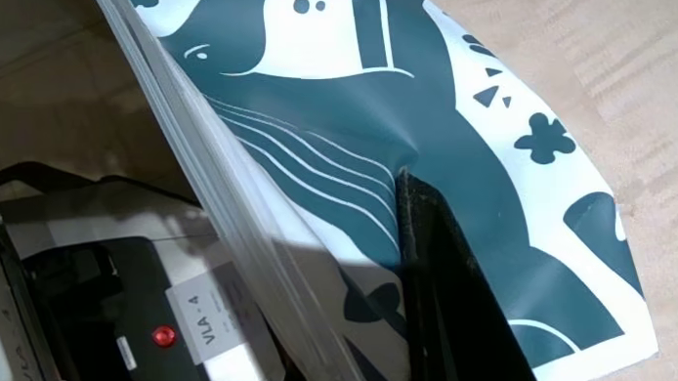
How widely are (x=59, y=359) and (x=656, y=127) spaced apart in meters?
0.487

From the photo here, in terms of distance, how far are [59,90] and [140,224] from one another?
452 mm

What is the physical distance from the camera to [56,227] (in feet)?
2.622

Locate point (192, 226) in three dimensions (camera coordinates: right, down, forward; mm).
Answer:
(-186, 45, 804)

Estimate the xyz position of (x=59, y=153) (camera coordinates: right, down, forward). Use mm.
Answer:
(-484, -63, 1088)

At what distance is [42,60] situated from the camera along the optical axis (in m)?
1.129

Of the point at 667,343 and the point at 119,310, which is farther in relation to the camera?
the point at 119,310

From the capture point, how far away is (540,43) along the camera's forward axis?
322mm

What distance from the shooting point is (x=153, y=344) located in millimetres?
767

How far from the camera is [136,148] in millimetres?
1089

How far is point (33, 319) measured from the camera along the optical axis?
1.620ft

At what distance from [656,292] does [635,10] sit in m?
0.145

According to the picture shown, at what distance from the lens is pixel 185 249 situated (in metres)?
0.797

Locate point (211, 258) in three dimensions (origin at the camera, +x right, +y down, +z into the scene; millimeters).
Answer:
(-161, 86, 795)

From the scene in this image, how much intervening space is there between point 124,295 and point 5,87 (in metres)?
0.556

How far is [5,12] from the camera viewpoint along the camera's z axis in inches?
45.35

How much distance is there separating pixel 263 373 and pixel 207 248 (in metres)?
0.171

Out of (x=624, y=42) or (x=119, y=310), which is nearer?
(x=624, y=42)

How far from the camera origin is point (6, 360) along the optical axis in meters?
0.415

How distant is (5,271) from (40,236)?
13.33 inches
